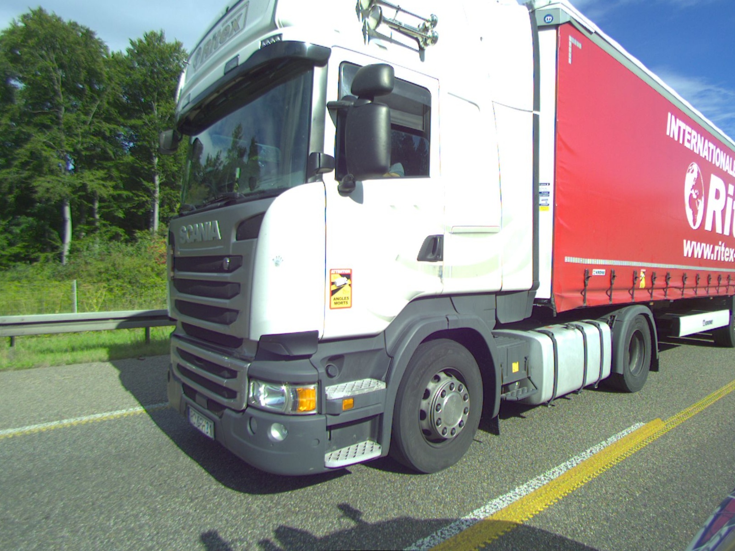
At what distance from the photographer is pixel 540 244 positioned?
4157 millimetres

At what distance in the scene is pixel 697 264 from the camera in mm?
7491

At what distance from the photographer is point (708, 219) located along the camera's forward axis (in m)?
7.43

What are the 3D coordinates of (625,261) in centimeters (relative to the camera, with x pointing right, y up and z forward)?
(308, 16, 538)

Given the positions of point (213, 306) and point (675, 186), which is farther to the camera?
point (675, 186)

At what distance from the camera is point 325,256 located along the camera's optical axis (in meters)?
2.79

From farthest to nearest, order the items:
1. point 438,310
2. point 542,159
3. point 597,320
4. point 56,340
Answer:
point 56,340 > point 597,320 > point 542,159 > point 438,310

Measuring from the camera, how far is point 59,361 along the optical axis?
725 cm

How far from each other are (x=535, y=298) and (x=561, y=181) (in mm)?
1127

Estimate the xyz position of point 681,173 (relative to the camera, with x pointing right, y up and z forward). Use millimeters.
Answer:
(4526, 1413, 6484)

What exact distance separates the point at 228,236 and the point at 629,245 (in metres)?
4.60

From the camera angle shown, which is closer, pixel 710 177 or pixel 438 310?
pixel 438 310

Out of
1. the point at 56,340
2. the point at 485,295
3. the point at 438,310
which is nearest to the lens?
the point at 438,310

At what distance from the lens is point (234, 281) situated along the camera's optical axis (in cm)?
324

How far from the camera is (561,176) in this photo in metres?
4.35

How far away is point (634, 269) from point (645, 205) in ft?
2.85

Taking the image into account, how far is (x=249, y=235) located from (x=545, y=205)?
288 cm

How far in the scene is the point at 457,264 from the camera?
3.49m

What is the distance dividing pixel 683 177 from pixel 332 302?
635cm

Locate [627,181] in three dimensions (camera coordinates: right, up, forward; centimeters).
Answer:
(305, 107, 528)

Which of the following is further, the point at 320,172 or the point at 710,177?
the point at 710,177

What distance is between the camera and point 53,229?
51035mm

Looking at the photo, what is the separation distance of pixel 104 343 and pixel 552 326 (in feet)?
27.4
